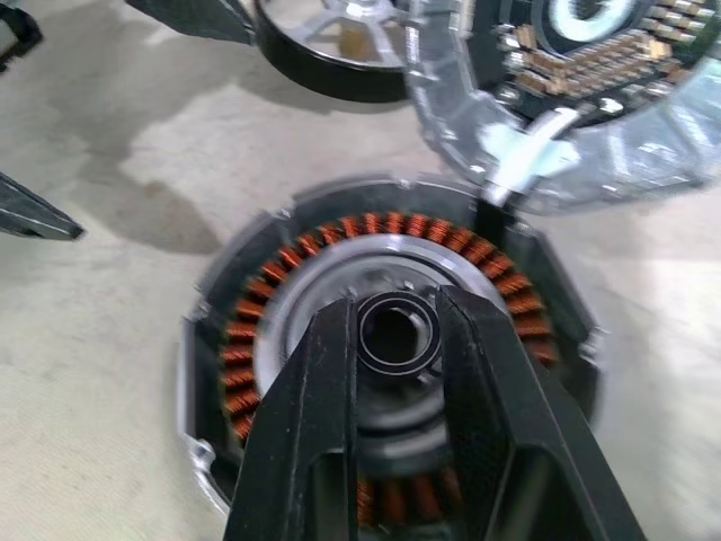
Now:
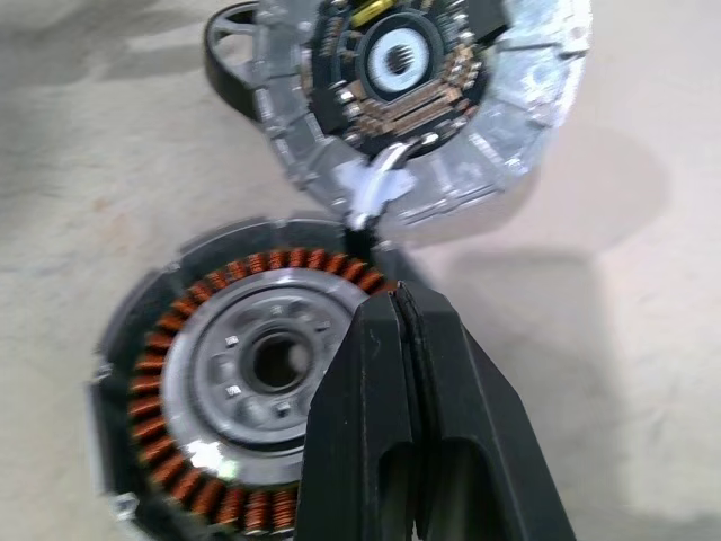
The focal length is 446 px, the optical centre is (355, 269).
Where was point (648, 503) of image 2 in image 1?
out of view
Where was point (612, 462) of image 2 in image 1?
out of view
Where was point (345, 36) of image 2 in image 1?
out of view
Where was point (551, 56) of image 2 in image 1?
out of view
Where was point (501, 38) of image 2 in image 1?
out of view
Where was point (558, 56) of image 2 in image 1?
out of view
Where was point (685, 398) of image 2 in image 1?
out of view
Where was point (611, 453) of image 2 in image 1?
out of view
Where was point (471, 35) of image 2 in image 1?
out of view
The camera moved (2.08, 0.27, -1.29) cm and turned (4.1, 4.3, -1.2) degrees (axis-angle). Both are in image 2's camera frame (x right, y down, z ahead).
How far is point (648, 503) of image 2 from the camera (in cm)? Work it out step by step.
Same point in image 1: out of view, so can't triangulate
Depth by eye: about 10.8 cm
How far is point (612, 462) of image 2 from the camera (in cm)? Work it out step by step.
Same point in image 1: out of view, so can't triangulate
Depth by eye: about 11.3 cm
